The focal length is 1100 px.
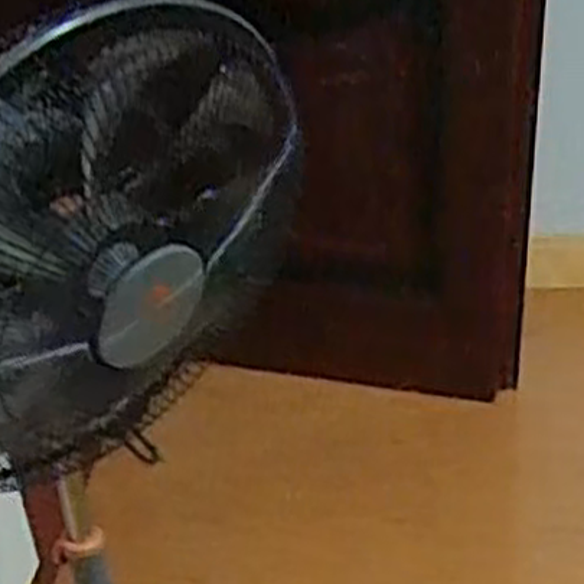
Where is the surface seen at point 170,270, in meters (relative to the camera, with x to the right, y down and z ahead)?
(-0.087, -0.015, 0.798)

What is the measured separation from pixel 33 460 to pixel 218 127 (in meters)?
0.375

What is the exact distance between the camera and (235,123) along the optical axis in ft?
2.765

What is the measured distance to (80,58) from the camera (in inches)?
28.18

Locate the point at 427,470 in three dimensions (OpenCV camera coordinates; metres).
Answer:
(0.230, 0.303, 1.847)

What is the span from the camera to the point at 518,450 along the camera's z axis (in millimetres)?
1869

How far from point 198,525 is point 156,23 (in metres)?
1.162

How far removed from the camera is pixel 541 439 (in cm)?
188.9

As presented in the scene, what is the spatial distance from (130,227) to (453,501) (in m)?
1.128

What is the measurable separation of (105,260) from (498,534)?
3.669ft

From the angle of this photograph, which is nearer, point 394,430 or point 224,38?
point 224,38

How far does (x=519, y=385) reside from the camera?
1.998 meters

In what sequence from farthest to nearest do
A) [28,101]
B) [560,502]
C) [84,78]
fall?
[560,502] → [28,101] → [84,78]

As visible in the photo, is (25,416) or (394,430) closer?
(25,416)

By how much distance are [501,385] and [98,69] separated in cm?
150.2

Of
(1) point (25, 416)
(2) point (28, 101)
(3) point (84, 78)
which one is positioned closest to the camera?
(3) point (84, 78)

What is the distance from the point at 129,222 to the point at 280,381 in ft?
4.168

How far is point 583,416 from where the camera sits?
6.434ft

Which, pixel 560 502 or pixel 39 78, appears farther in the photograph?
pixel 560 502

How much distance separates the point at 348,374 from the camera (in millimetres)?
2109

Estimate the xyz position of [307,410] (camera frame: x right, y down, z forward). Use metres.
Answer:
(0.029, 0.213, 1.969)

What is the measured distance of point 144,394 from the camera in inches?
38.55

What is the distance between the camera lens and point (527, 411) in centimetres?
194.5
